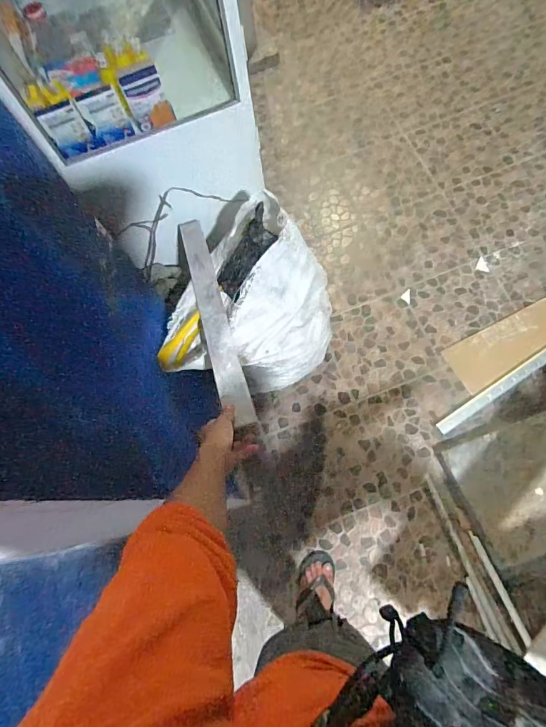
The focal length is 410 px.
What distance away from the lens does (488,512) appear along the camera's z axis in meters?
1.215

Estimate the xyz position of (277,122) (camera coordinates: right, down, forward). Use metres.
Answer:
(0.021, -1.075, 1.821)

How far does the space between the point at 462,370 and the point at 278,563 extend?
2.818ft

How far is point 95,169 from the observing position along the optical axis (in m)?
0.909

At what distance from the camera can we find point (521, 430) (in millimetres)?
1271

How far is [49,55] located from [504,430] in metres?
1.612

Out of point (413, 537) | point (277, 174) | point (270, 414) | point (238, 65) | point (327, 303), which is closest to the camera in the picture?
point (238, 65)

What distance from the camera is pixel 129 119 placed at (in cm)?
84.1

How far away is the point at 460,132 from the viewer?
170.4 cm

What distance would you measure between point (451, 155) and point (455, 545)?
1.482 metres

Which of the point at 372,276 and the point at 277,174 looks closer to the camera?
the point at 372,276

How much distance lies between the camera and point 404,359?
55.27 inches

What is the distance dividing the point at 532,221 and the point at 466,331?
0.505 m

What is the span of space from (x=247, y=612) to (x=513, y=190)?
172.1 cm

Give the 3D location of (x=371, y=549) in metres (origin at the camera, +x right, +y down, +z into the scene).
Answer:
(0.303, 0.570, 1.257)

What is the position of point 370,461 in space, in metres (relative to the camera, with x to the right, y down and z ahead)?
(0.314, 0.314, 1.310)

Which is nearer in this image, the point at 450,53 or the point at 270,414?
the point at 270,414

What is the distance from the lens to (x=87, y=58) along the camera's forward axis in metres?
0.955

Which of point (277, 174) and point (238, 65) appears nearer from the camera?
point (238, 65)

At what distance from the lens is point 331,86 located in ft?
6.095

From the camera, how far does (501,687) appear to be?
0.252 m

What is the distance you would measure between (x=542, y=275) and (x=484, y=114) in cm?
78.8

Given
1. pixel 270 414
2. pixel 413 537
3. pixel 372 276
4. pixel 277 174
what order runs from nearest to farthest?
pixel 413 537
pixel 270 414
pixel 372 276
pixel 277 174
